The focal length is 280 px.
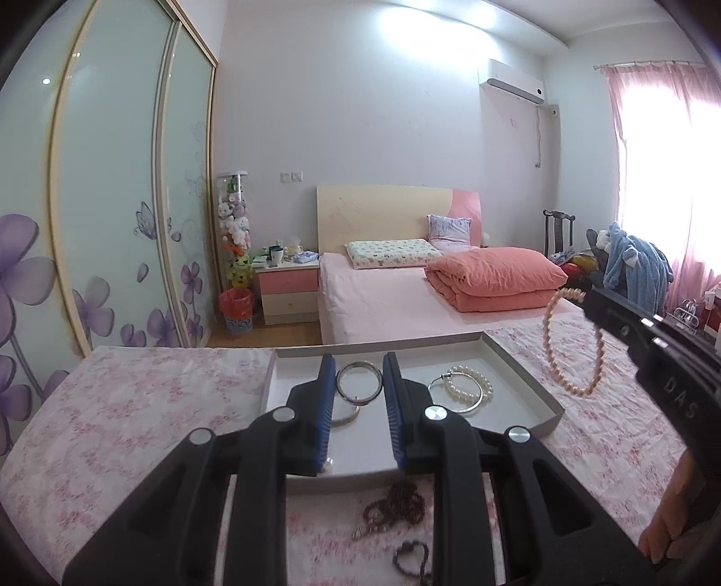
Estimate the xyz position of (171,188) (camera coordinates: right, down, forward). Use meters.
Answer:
(-1.094, -0.615, 1.252)

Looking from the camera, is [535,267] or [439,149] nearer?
[535,267]

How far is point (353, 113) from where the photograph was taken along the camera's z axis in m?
1.923

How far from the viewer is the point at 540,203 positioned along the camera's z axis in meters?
2.504

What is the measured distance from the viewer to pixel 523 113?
2107 mm

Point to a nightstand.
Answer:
(289, 284)

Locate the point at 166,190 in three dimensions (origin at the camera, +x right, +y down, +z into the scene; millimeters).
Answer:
(-1068, -573, 1180)

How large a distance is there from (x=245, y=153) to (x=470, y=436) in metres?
2.351

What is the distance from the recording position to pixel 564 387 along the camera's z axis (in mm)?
294

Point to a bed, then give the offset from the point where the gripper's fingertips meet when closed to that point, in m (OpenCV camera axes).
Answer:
[383, 298], offset (0.124, -0.016, 1.282)

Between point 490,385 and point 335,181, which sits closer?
point 490,385

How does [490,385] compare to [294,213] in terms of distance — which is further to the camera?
[294,213]

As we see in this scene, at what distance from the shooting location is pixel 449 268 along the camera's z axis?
1.385 meters

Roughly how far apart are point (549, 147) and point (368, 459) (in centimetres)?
349.2

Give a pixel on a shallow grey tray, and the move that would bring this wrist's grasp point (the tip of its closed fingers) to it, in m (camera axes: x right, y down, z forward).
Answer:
[548,401], offset (0.226, 0.094, 0.126)

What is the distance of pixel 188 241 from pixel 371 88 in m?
1.879

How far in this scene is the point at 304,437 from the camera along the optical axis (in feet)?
0.237

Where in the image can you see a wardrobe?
[113, 203]

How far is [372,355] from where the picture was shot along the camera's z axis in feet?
1.271

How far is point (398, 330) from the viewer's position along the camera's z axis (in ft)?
3.686

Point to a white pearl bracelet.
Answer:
[470,386]

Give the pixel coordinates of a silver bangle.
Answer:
[359,384]

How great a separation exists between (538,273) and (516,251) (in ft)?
0.682
